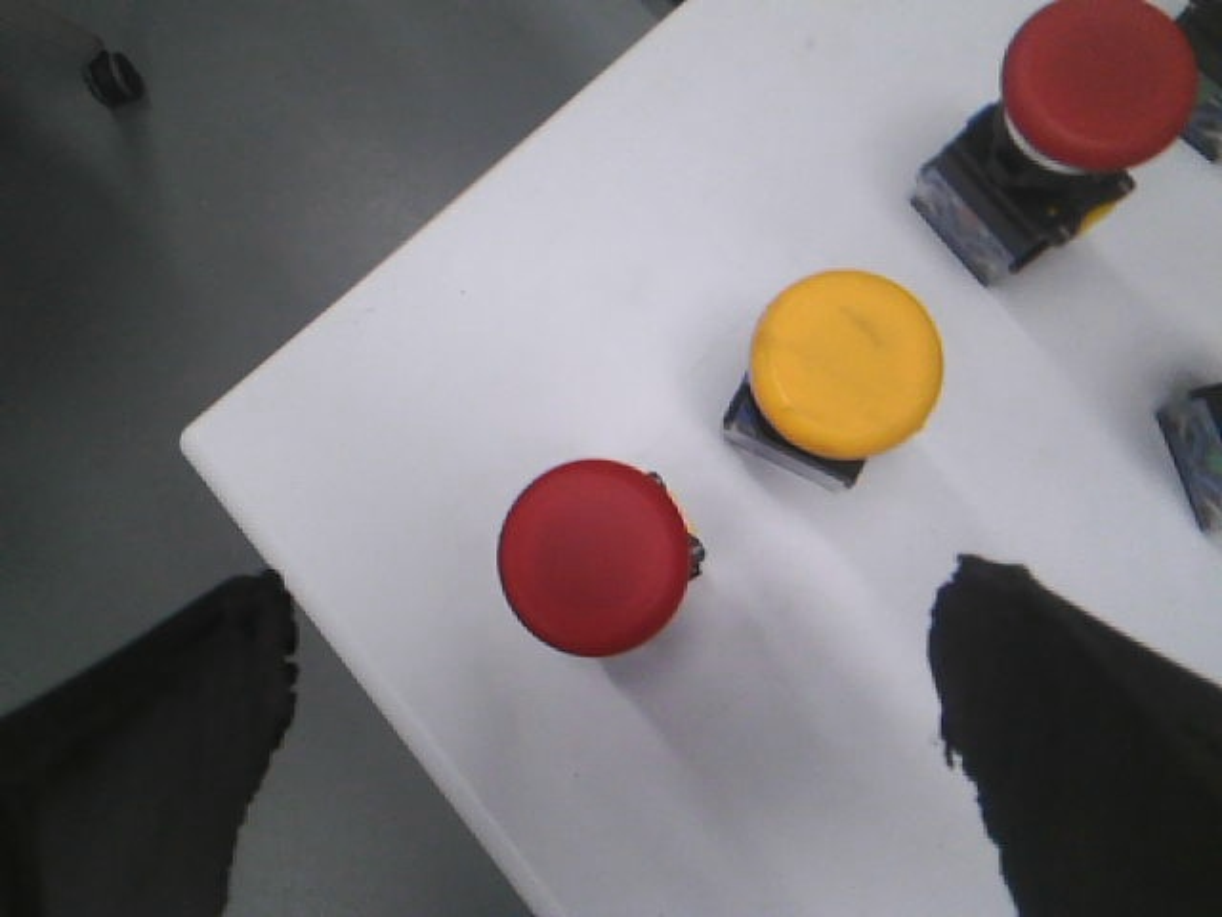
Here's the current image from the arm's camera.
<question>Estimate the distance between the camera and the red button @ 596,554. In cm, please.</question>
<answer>~18.2 cm</answer>
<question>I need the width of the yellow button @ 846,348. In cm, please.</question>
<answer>~3.7 cm</answer>
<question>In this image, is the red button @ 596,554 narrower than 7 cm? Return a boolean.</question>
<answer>true</answer>
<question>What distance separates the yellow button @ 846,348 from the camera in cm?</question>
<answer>~18.6 cm</answer>
